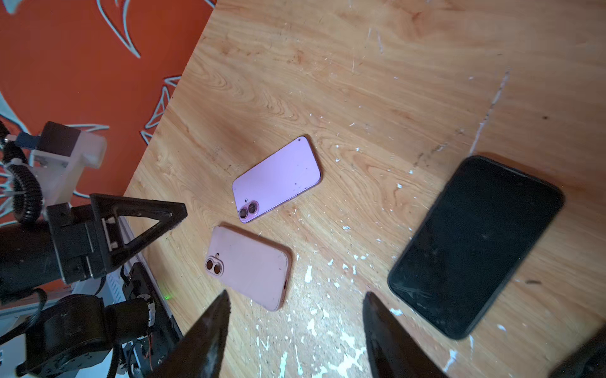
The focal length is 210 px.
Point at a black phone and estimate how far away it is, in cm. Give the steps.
Pixel: (475, 245)
Endpoints: (418, 313), (521, 172)
Apparent size = √((521 − 418)² + (313 − 172)²) = 175 px
True size ≈ 14.9 cm
Depth = focal length × true size ÷ apparent size = 210 × 14.9 ÷ 175 = 17.9 cm
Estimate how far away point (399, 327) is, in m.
0.07
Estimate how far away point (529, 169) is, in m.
0.19
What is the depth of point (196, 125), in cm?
43.3
